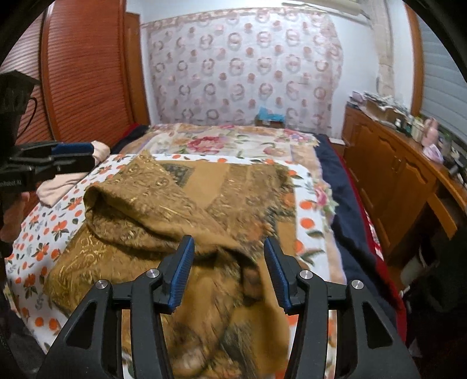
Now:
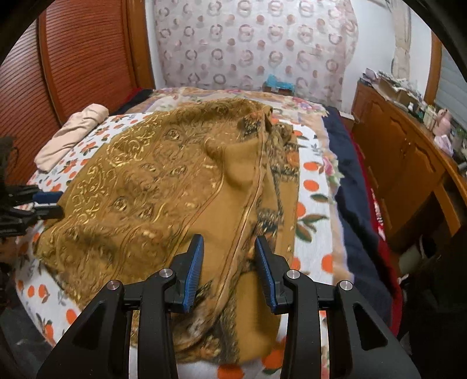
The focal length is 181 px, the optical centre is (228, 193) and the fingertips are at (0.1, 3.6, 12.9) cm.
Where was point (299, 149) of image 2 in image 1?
[294, 190]
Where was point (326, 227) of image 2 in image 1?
[323, 259]
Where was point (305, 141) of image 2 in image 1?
[299, 181]
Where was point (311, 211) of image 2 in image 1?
[309, 247]
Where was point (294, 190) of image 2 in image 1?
[292, 229]
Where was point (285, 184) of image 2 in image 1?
[283, 224]
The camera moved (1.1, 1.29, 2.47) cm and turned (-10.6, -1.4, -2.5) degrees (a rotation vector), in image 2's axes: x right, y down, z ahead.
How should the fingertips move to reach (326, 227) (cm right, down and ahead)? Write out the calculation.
Same point in image 1: (323, 259)
Lens distortion: too large to triangulate
Depth ≈ 17.0 cm
Right of the camera ≈ 10.4 cm
Down from the camera ≈ 3.6 cm
Offset = (right, down, depth) - fingertips = (10.4, 3.6, 17.0) - (0.1, 3.6, 12.9) = (10.3, 0.0, 4.1) cm
Would closing now pinch that exact spot? no
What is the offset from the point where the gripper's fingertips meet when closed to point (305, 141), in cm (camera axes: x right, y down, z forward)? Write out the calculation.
Same point in image 1: (299, 181)
Lens distortion: small
With the camera's turn undone = (299, 181) rotated by (10.6, 1.4, 2.5) degrees = (308, 150)
Disparity in y = 150 - 141 = 9 px, too small to triangulate
Depth ≈ 27.5 cm
Right of the camera ≈ 13.0 cm
Down from the camera ≈ -8.7 cm
Offset = (right, down, depth) - fingertips = (13.0, -8.7, 27.5) - (0.1, 3.6, 12.9) = (12.9, -12.3, 14.6) cm
Would closing now pinch that exact spot? no
